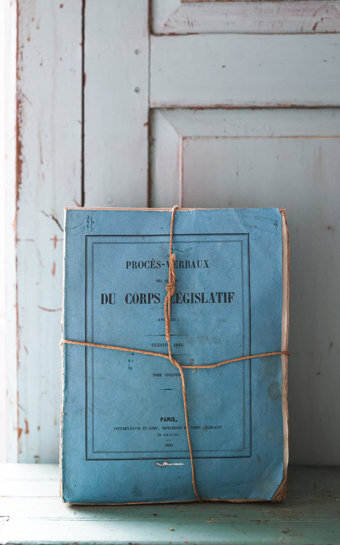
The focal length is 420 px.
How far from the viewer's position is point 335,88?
641mm

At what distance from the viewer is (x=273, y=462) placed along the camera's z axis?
20.7 inches

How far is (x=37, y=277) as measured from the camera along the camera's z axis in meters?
0.66

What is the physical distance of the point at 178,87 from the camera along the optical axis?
647 mm

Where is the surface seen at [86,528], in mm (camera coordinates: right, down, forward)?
(-94, 289, 470)

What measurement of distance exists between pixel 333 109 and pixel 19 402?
0.67m

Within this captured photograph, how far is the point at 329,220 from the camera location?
651 millimetres

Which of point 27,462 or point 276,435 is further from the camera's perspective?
point 27,462

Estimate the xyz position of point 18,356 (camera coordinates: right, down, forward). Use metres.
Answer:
(-0.24, 0.13, 0.66)

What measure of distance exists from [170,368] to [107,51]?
1.59ft

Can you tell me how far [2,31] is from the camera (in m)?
1.20

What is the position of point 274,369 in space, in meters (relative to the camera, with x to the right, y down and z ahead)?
(0.13, 0.12, 0.53)

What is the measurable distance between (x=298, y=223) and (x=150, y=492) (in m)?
0.43

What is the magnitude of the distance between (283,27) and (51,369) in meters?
0.63

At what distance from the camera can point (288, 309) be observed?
0.54m

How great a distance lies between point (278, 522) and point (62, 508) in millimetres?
262

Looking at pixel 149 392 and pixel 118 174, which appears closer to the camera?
pixel 149 392

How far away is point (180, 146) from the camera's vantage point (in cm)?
65

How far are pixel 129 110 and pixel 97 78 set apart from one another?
0.07 m

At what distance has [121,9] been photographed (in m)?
0.64

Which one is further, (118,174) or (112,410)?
(118,174)
